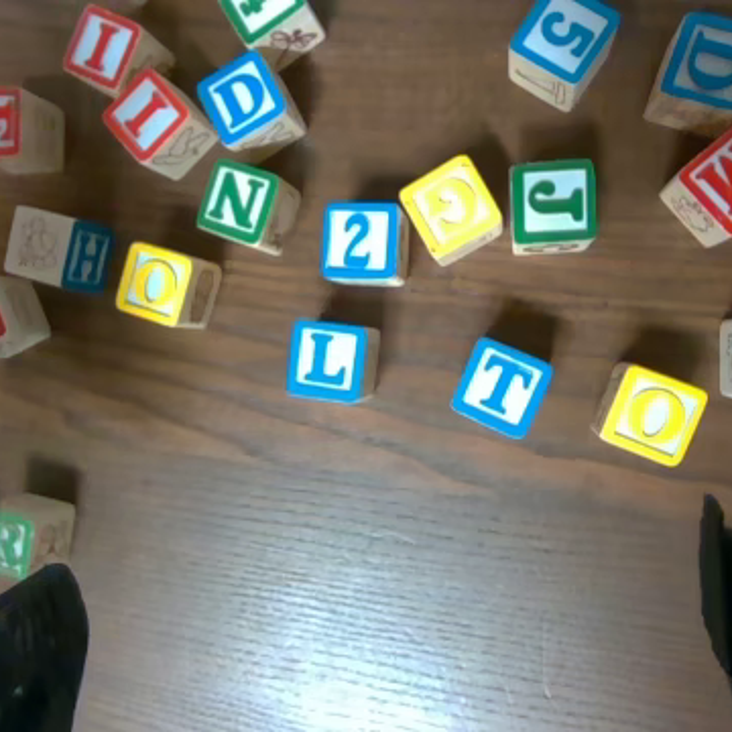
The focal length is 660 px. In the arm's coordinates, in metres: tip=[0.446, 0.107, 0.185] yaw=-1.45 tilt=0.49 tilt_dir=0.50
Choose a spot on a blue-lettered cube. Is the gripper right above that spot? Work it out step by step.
Blue-lettered cube: pixel (509, 377)
Spot straight below the gripper: (462, 457)
Gap right in the picture ≈ 0.019 m
Gap up in the picture ≈ 0.034 m
Picture right, in the arm's axes = (cos(yaw), sin(yaw)) = (cos(-1.45), sin(-1.45)) = (0.121, -0.993)
Picture up, in the arm's axes = (-sin(yaw), cos(yaw)) = (0.993, 0.121)
Move = gap right × picture right + gap up × picture up = 0.019 × (0.121, -0.993) + 0.034 × (0.993, 0.121) = (0.036, -0.015) m
New position = tip + move = (0.446, 0.107) + (0.036, -0.015) = (0.482, 0.092) m
Length of the move = √(0.036² + (-0.015)²) = 0.039 m
Lined up (within 0.02 m)? 0.039 ≥ 0.02, so no
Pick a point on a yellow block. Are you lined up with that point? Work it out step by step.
Yellow block: pixel (657, 405)
Spot straight below the gripper: (462, 457)
Gap right in the picture ≈ 0.071 m
Gap up in the picture ≈ 0.024 m
Picture right, in the arm's axes = (cos(yaw), sin(yaw)) = (cos(-1.45), sin(-1.45)) = (0.121, -0.993)
Picture up, in the arm's axes = (-sin(yaw), cos(yaw)) = (0.993, 0.121)
Move = gap right × picture right + gap up × picture up = 0.071 × (0.121, -0.993) + 0.024 × (0.993, 0.121) = (0.032, -0.068) m
New position = tip + move = (0.446, 0.107) + (0.032, -0.068) = (0.478, 0.039) m
Length of the move = √(0.032² + (-0.068)²) = 0.075 m
Lined up (within 0.02 m)? 0.075 ≥ 0.02, so no
